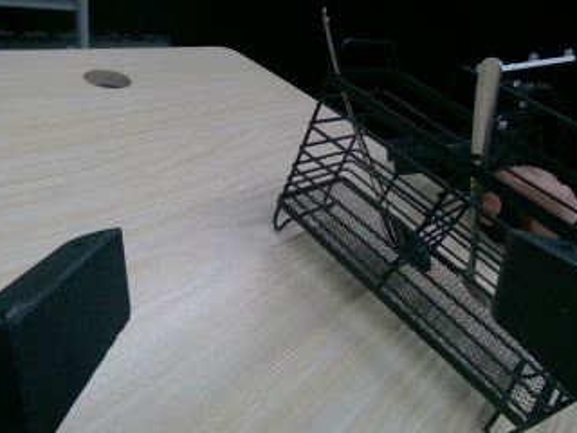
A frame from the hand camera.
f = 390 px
the surface at column 475, row 367 camera depth - 23.5 cm
real distance the surface at column 496, row 359 to the surface at column 219, row 202 - 22.3 cm
measured depth of the surface at column 264, row 257 - 28.4 cm
depth at the surface at column 476, row 125 - 17.2 cm
the surface at column 166, row 147 or the surface at column 496, row 359 nearer camera - the surface at column 496, row 359
the surface at column 338, row 291 camera depth - 27.9 cm
line length the surface at column 264, row 257 to the surface at column 476, row 125 - 16.5 cm
depth at the surface at column 219, row 202 - 31.8 cm
